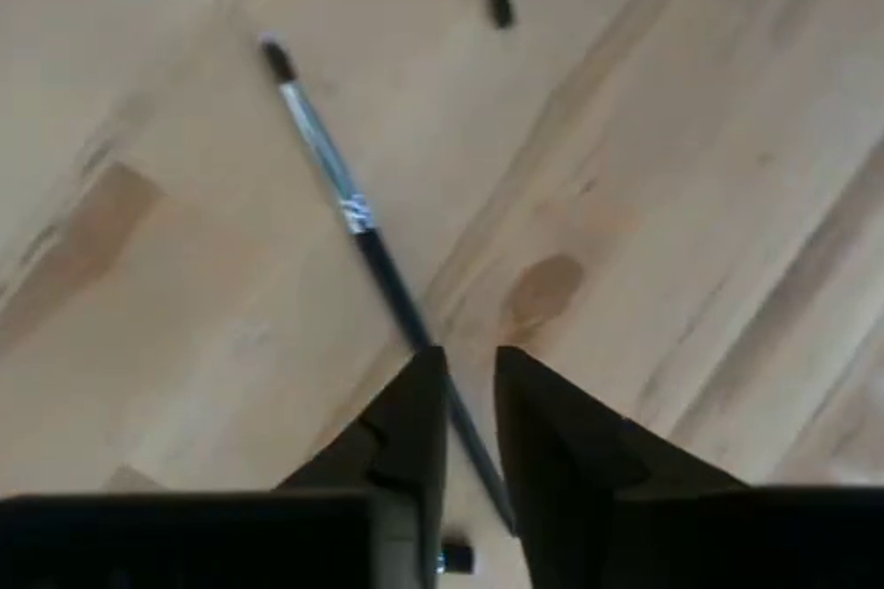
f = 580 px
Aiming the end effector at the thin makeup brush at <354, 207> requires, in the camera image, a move up.
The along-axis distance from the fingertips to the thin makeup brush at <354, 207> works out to 51 mm.
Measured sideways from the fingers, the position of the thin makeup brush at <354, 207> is 29 mm left.
